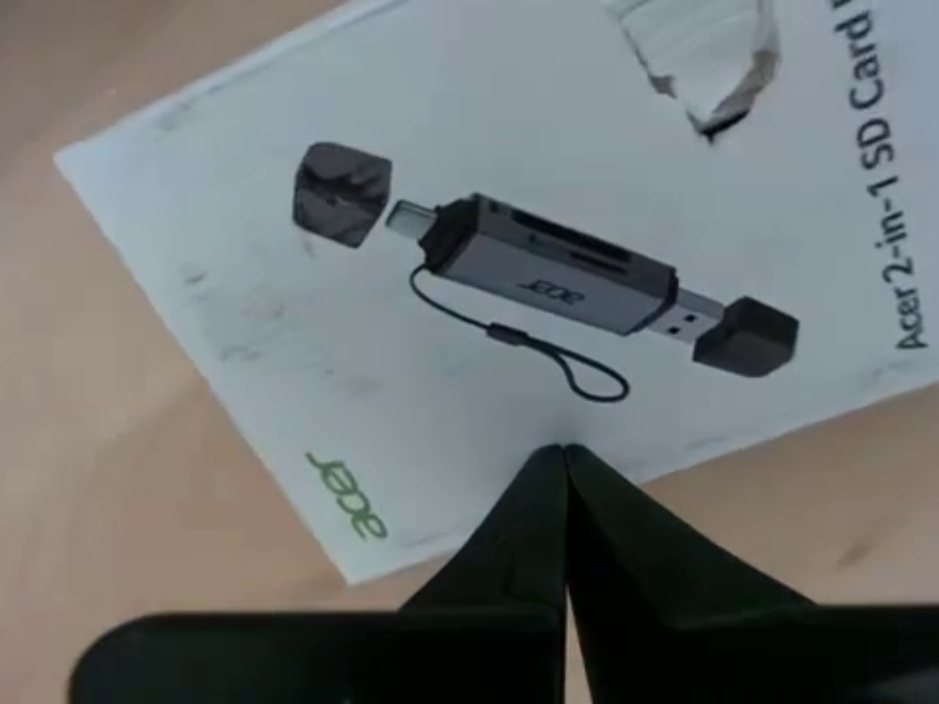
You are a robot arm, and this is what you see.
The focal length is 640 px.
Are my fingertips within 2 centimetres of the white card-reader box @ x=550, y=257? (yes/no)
no
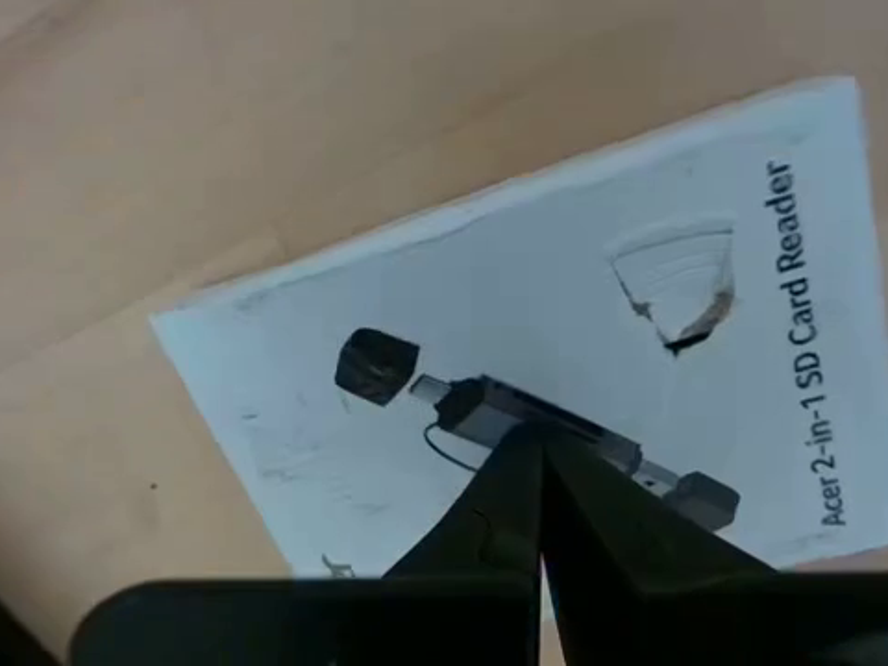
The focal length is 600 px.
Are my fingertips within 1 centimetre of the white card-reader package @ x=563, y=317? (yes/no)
no
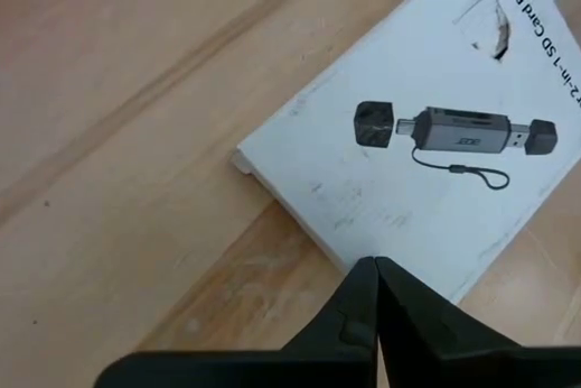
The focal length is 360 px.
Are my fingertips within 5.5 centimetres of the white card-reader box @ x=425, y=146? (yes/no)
yes
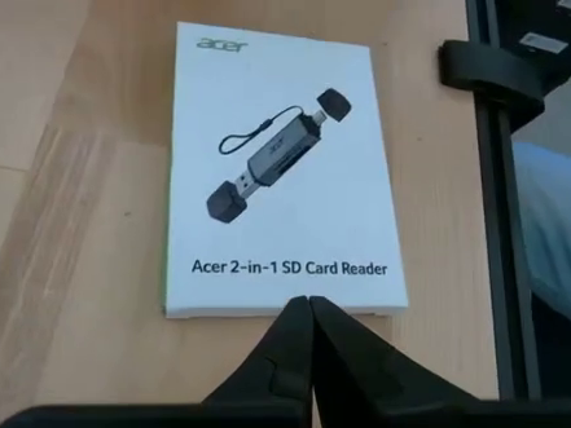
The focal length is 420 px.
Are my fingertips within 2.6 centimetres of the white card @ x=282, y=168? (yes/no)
no
